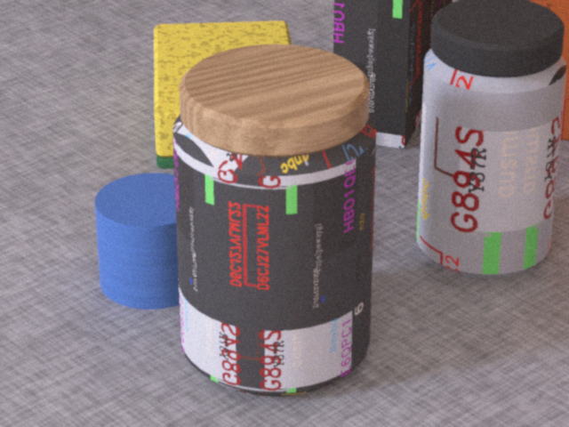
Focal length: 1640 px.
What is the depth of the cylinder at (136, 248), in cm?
74.7
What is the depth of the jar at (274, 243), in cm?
64.3
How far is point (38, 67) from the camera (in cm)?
92.8
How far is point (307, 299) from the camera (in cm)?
62.7
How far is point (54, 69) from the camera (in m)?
0.924
